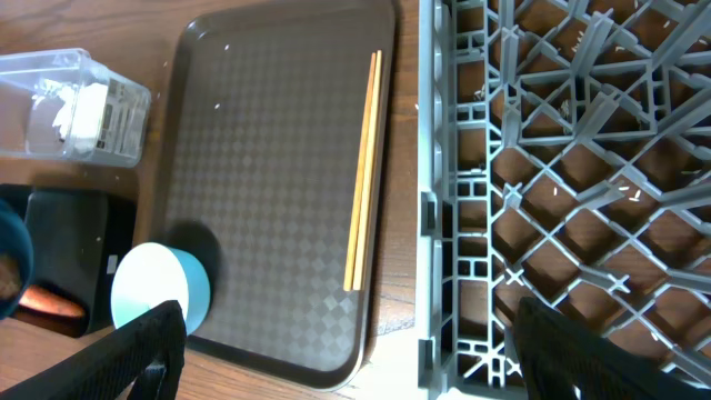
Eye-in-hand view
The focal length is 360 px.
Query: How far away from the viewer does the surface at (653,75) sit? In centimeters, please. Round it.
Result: 27 centimeters.
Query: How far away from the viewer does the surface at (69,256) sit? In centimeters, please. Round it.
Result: 52 centimeters.
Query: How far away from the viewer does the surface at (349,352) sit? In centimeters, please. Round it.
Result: 35 centimeters.
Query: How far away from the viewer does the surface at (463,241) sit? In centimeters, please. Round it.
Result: 31 centimeters.
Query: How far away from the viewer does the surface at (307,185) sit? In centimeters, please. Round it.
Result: 39 centimeters.
